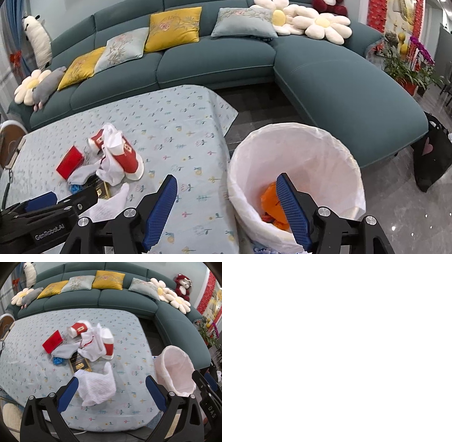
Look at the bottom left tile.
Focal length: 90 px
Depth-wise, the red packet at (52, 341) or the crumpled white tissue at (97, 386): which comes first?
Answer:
The crumpled white tissue, I think.
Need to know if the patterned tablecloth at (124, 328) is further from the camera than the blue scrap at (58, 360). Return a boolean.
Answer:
True
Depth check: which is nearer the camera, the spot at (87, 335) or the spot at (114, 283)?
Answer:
The spot at (87, 335) is closest.
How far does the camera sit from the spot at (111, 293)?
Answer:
I'd say 31.6 inches.
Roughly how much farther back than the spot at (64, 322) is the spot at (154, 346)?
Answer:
Approximately 22.5 inches.
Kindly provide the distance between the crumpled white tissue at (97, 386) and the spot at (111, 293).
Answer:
Estimated: 38.2 inches.
